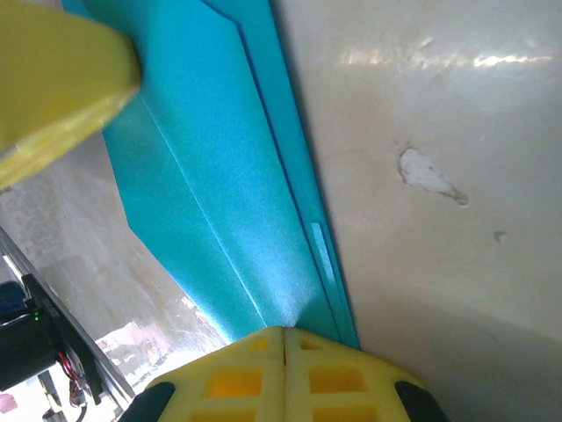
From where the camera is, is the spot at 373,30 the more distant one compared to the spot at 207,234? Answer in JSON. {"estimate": false}
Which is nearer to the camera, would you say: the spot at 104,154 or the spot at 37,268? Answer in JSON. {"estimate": "spot at 104,154"}
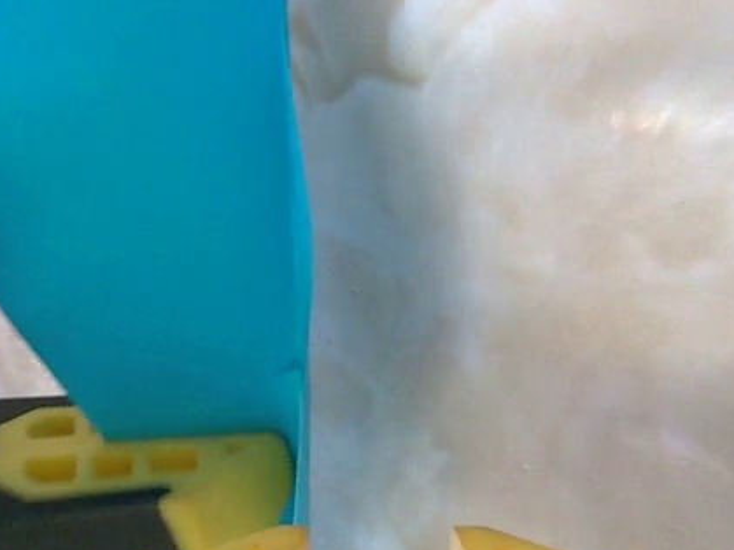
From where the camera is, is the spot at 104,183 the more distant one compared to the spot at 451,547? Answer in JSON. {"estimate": false}
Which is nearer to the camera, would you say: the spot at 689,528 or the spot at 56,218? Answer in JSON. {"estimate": "spot at 689,528"}
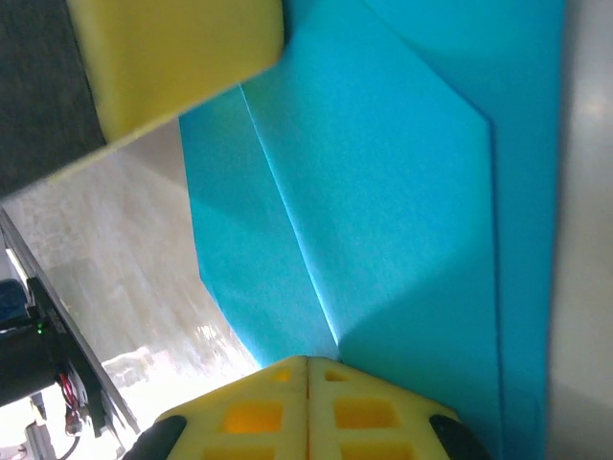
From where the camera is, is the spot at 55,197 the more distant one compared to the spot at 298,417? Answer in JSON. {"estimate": true}
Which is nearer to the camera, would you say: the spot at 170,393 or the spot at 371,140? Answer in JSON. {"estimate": "spot at 371,140"}
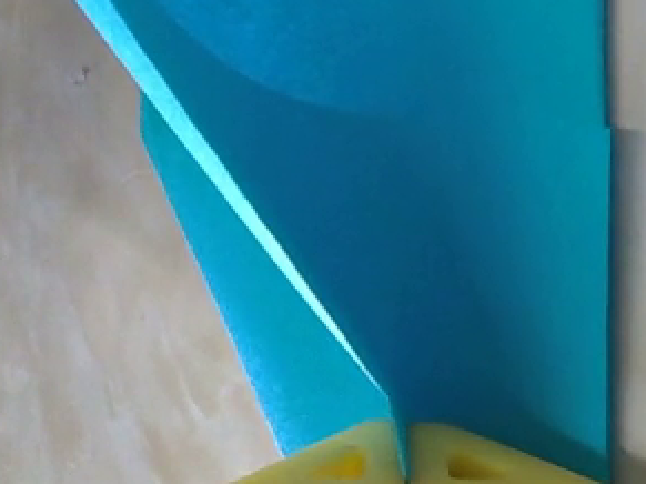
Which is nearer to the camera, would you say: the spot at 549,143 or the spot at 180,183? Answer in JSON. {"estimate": "spot at 549,143"}
